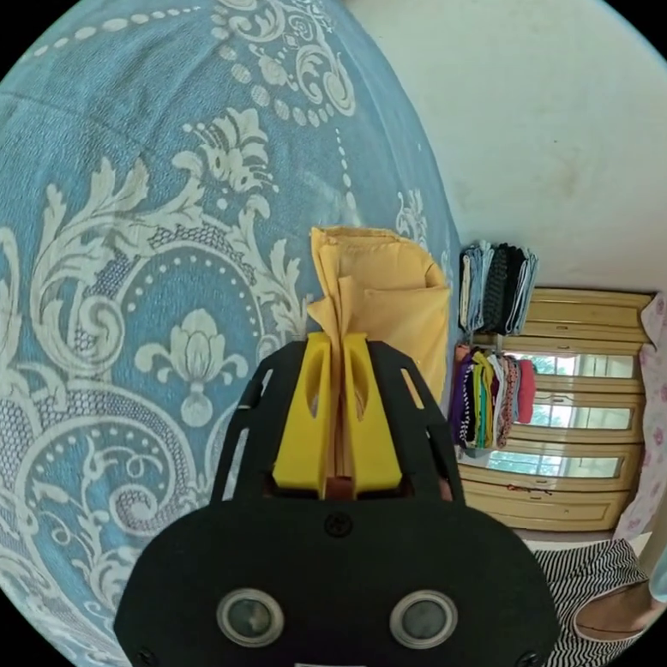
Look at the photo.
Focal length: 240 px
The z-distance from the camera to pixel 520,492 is 1244 mm.
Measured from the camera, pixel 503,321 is 933 mm away.
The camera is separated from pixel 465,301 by 1006 mm.
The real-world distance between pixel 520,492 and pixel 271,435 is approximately 2213 mm.
